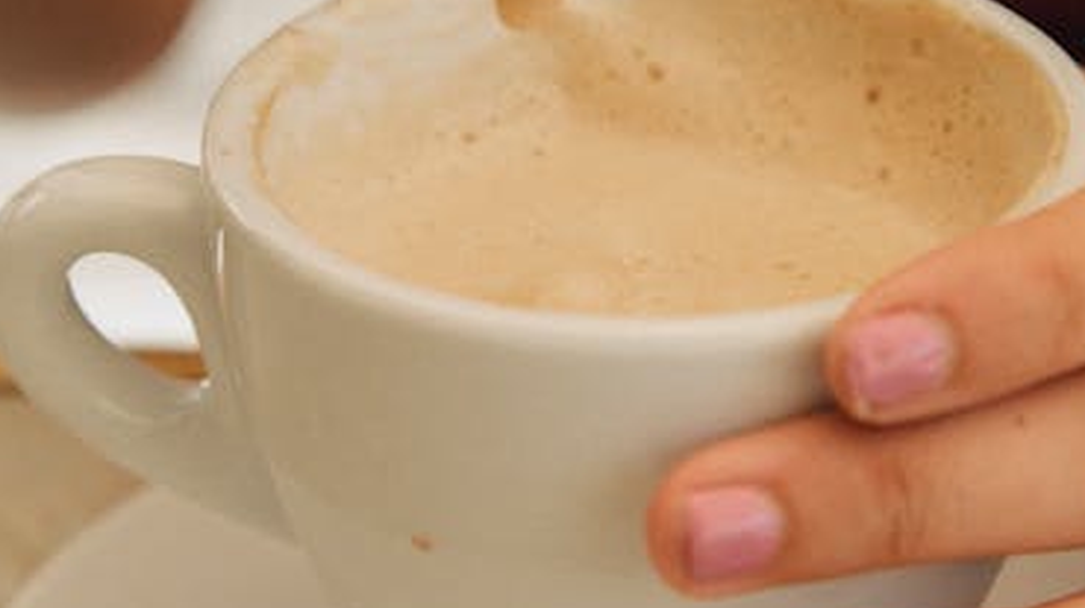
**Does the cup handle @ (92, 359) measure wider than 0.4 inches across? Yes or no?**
yes

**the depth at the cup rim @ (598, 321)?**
12.4 inches

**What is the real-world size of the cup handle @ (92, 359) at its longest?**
1.7 inches

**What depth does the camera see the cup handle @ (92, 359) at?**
14.5 inches

